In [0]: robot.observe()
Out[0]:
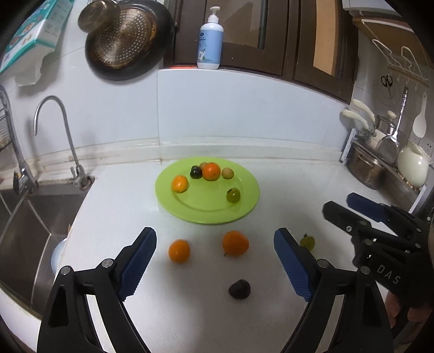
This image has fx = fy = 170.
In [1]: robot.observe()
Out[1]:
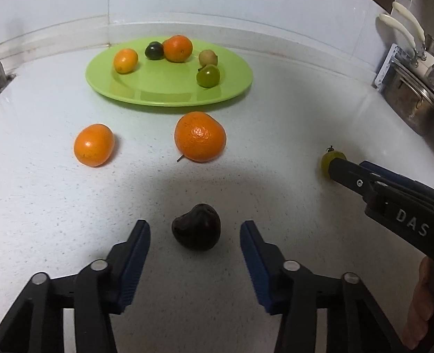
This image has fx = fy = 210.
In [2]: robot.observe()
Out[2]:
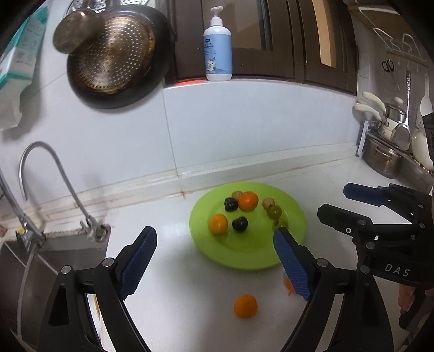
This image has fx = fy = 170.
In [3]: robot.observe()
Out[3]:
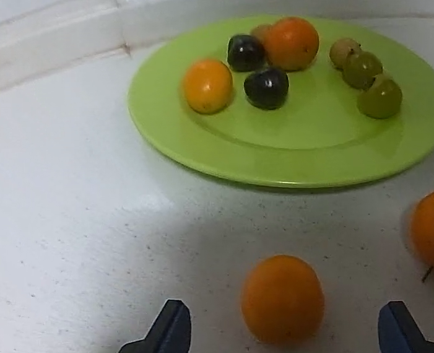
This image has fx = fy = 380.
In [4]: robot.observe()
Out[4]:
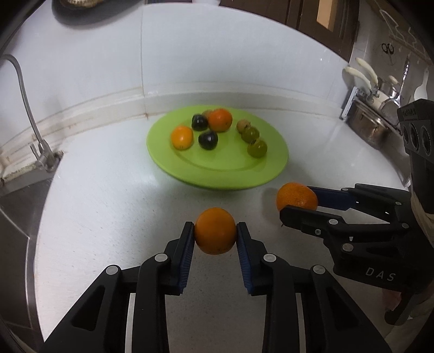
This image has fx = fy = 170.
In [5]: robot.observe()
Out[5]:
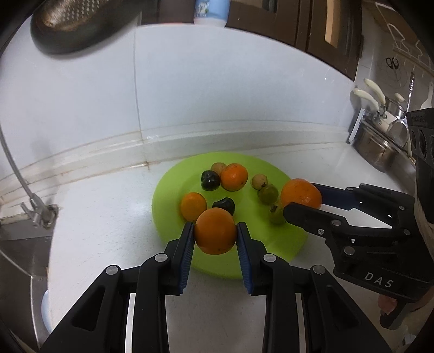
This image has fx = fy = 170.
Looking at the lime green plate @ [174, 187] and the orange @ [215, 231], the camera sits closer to the orange.
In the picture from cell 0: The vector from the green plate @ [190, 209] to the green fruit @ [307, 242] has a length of 214 millimetres.
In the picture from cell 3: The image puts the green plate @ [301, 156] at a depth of 198 millimetres.
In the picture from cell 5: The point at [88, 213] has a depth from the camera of 198 millimetres.
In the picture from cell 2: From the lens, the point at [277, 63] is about 347 millimetres away.
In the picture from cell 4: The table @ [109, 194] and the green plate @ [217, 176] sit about 136 millimetres from each other.
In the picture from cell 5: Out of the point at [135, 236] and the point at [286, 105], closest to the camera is the point at [135, 236].
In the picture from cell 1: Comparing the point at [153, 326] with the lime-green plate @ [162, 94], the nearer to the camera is the point at [153, 326].
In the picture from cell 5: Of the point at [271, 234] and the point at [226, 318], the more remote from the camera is the point at [271, 234].
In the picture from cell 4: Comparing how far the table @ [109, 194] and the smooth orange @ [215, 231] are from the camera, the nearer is the smooth orange.
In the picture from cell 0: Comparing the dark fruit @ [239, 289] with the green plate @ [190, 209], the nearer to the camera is the dark fruit.
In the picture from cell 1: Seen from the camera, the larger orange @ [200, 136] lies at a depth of 147 millimetres.
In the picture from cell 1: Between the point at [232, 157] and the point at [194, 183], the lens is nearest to the point at [194, 183].
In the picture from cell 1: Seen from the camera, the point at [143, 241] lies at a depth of 95 millimetres.
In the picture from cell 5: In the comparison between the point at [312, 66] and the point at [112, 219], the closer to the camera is the point at [112, 219].
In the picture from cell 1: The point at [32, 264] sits 91 millimetres from the camera.
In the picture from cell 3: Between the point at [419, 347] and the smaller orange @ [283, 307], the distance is 54 millimetres.
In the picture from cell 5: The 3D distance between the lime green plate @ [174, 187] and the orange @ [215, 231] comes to 145 millimetres.
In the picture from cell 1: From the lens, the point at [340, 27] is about 356 millimetres away.
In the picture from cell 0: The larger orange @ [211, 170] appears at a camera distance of 361 millimetres.
